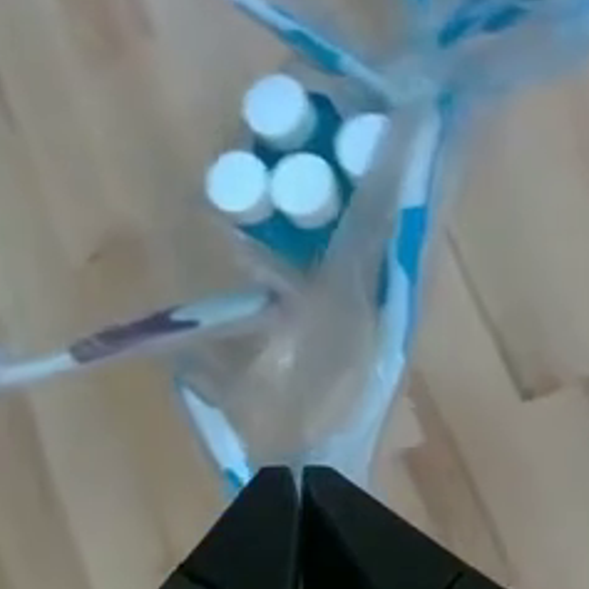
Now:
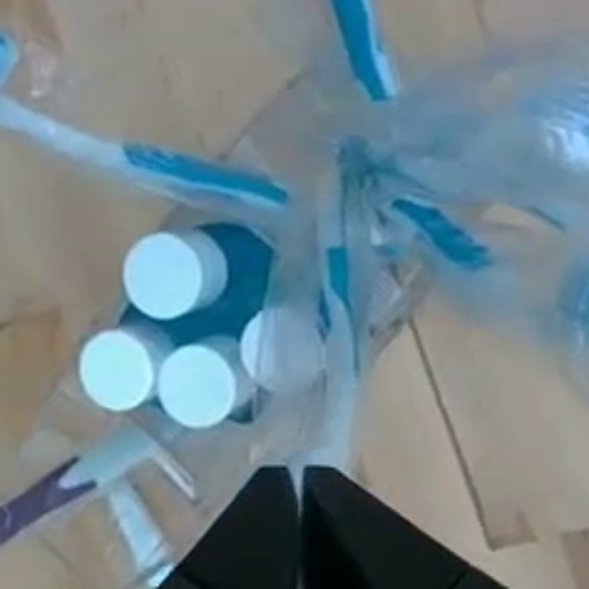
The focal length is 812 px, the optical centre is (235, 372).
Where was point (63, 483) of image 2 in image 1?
[173, 317]
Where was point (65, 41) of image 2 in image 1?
[160, 32]
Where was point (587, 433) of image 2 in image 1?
out of view
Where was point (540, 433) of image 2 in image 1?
[555, 296]
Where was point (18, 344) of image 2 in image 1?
[108, 273]
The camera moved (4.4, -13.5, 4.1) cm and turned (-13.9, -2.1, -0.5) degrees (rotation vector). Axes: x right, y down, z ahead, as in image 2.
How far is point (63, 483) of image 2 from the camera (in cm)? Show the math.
In image 1: (173, 317)
Lens distortion: small
With the camera's turn undone = (173, 317) rotated by (13.9, 2.1, 0.5) degrees = (202, 112)
Shift in y = 112 − 483 = -371 px
Pixels from centre = 112 − 372 = -260 px
Depth = (focal length × move down − pixels from centre × move ahead) ÷ shift = (812 × (-13.5) − (-260) × 4.1) ÷ (-371) = (-10962 − (-1066)) ÷ (-371) = -9896 ÷ (-371) = 26.7 cm
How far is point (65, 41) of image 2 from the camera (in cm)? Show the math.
In image 1: (160, 32)
Lens distortion: small
With the camera's turn undone = (160, 32) rotated by (13.9, 2.1, 0.5) degrees = (186, -231)
Shift in y = -231 − 41 = -272 px
Pixels from centre = -231 − 372 = -603 px
Depth = (focal length × move down − pixels from centre × move ahead) ÷ shift = (812 × (-13.5) − (-603) × 4.1) ÷ (-272) = (-10962 − (-2472.3)) ÷ (-272) = -8489.7 ÷ (-272) = 31.2 cm
